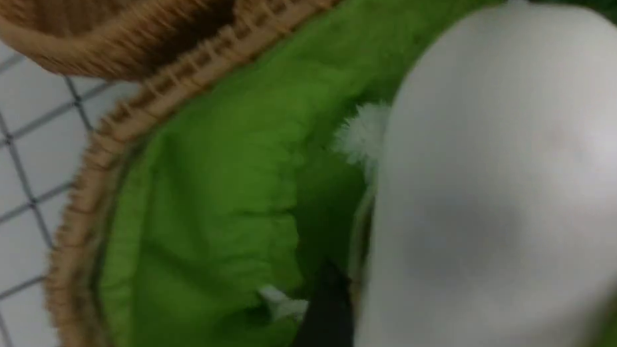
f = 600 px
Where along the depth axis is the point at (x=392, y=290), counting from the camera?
4.2 in

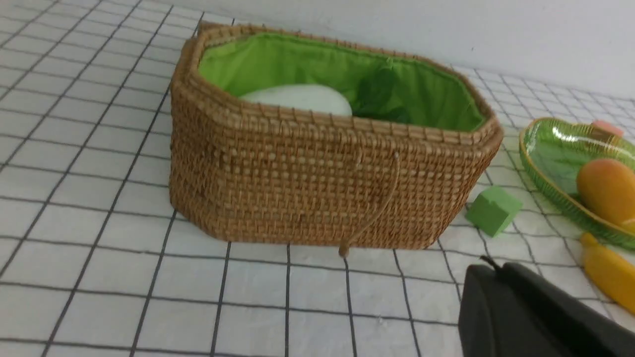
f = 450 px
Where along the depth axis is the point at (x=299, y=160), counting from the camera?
12.7 in

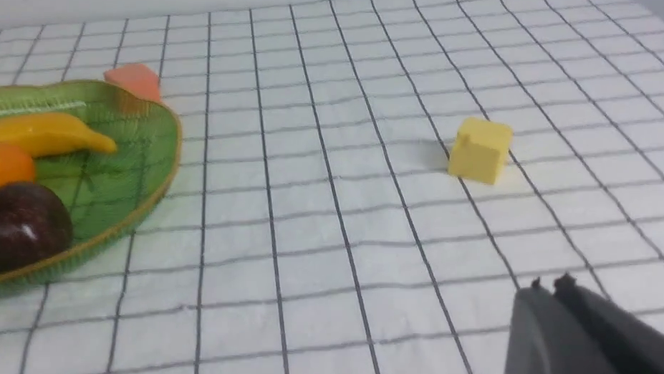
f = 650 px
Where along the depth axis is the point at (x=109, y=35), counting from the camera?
28.6 in

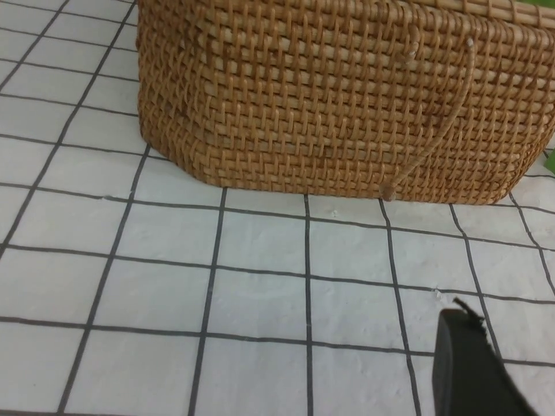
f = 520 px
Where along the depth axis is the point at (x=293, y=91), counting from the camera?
10.7 in

